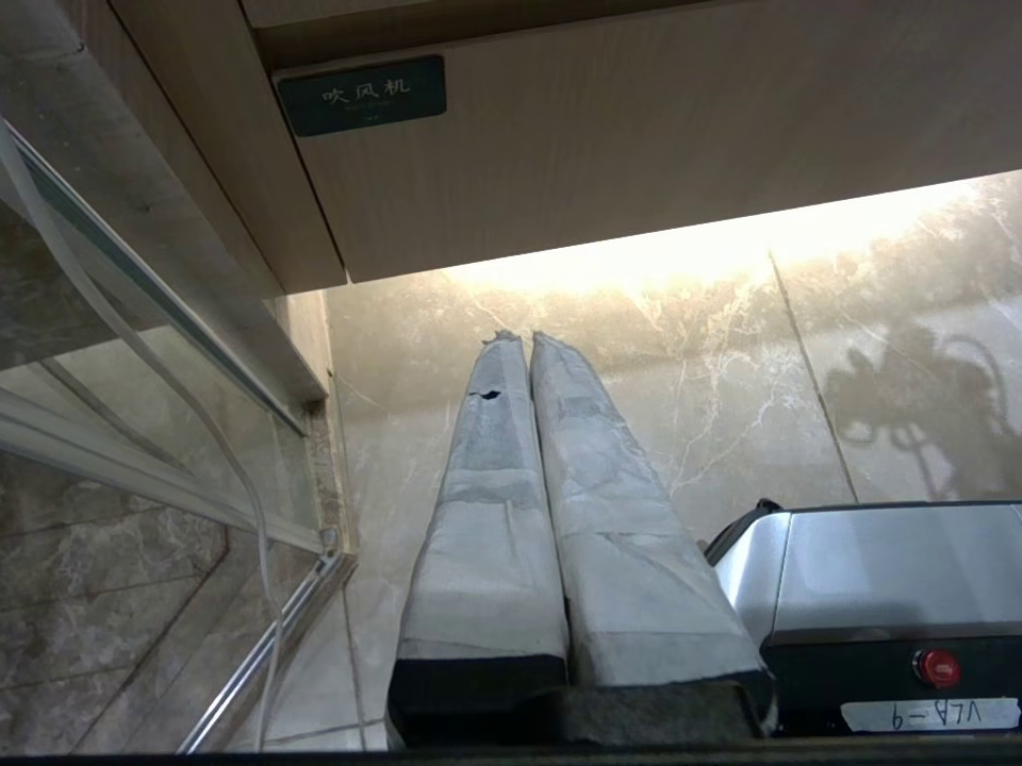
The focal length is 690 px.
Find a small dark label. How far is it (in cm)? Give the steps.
Pixel: (360, 94)
Edge pixels: (283, 109), (445, 83)
Size in pixels = sqrt((445 - 283)^2 + (109 - 83)^2) = 164 px
Real size: about 9.0 cm
Distance from the camera = focal length * real size / size in pixels = 690 * 9.0 / 164 = 37.9 cm
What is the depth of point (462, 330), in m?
0.820
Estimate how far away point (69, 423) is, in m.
0.238
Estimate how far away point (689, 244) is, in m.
0.878
